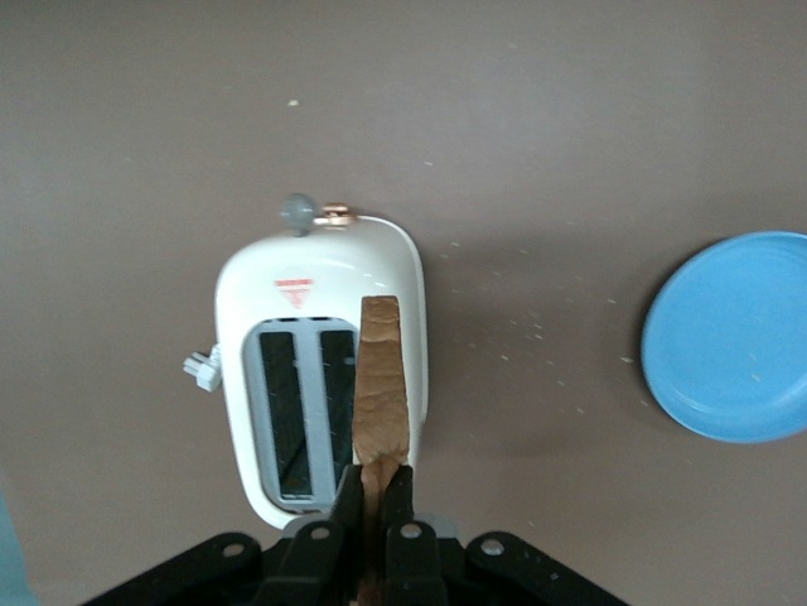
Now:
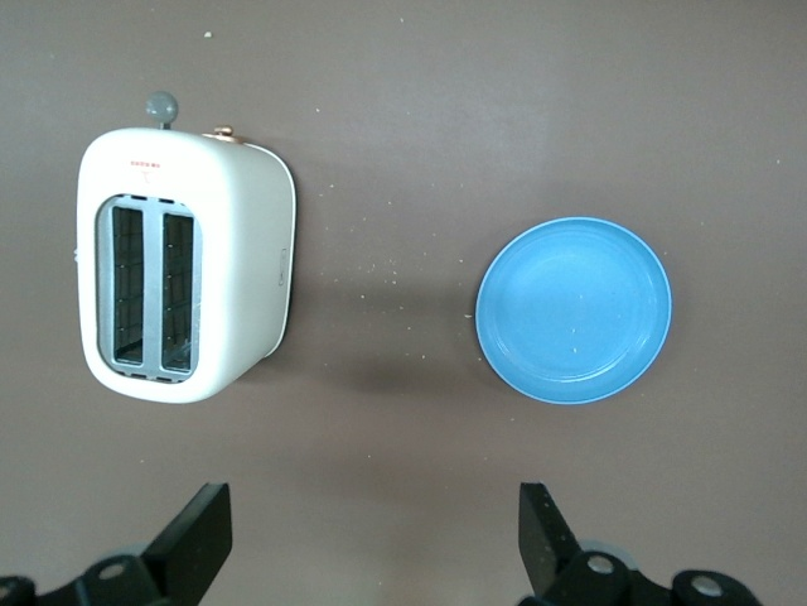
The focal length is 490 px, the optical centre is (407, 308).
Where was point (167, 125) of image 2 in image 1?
[305, 231]
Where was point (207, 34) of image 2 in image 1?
[292, 103]
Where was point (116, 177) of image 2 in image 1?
[260, 302]
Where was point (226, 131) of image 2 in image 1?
[340, 210]
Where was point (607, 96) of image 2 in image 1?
[766, 87]
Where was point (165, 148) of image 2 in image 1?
[314, 260]
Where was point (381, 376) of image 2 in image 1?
[535, 439]
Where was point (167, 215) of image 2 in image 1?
[322, 333]
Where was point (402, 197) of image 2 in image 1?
[537, 243]
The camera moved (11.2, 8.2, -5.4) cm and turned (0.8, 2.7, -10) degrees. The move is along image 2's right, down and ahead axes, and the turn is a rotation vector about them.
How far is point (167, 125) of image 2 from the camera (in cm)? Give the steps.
In image 1: (305, 231)
Lens distortion: small
With the camera's turn undone = (305, 231) rotated by (-0.8, -2.7, 10) degrees = (296, 219)
Shift in x = 296 - 167 = 129 px
Pixels from centre = 296 - 407 = -111 px
Depth = (focal length × move right - pixels from centre × move ahead) / shift = (490 × 11.2 - (-111) × (-5.4)) / 129 = (5488 - 599.4) / 129 = 4888.6 / 129 = 37.9 cm
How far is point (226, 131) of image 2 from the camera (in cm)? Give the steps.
In image 1: (340, 210)
Lens distortion: small
With the camera's turn undone = (340, 210) rotated by (-0.8, -2.7, 10) degrees = (334, 204)
Shift in x = 334 - 226 = 108 px
Pixels from centre = 334 - 407 = -73 px
Depth = (focal length × move right - pixels from centre × move ahead) / shift = (490 × 11.2 - (-73) × (-5.4)) / 108 = (5488 - 394.2) / 108 = 5093.8 / 108 = 47.2 cm
